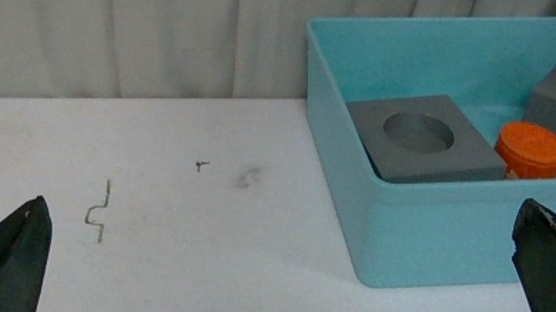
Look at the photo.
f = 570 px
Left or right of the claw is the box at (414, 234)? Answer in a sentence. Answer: The answer is right.
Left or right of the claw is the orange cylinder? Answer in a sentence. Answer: The answer is right.
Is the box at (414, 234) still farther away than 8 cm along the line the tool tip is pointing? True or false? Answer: True
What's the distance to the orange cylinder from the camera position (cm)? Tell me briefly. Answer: 39.6 cm or so.
